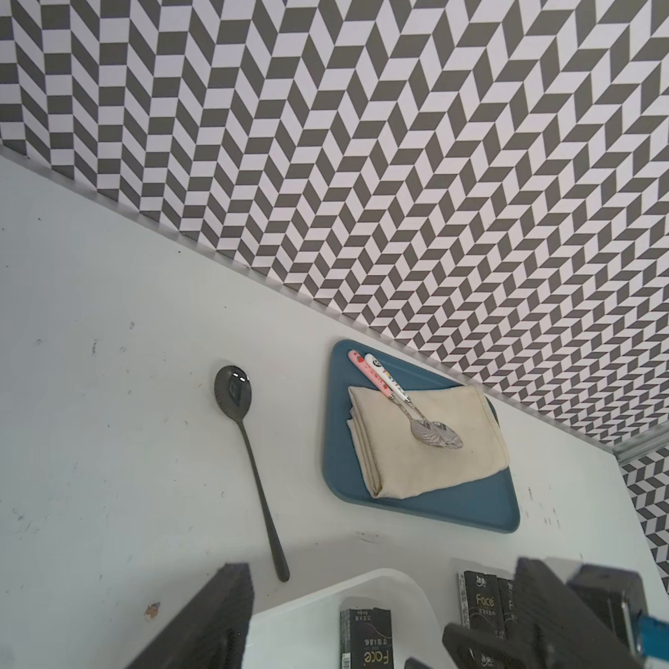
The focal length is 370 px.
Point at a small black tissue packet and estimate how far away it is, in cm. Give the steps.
Pixel: (364, 623)
Edges: (340, 639), (391, 638)
Apparent size = sqrt((391 - 340)^2 + (639 - 638)^2) = 51 px
Actual size ≈ 4.7 cm
Distance = focal length * actual size / apparent size = 370 * 4.7 / 51 = 34.1 cm
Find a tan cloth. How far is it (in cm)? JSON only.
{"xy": [406, 468], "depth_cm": 46.6}
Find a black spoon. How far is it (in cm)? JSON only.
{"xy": [231, 379], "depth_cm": 41.4}
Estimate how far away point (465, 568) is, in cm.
46.3
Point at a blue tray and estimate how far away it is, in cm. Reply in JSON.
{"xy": [480, 503], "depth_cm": 52.6}
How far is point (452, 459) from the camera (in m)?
0.518
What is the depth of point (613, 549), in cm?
64.8
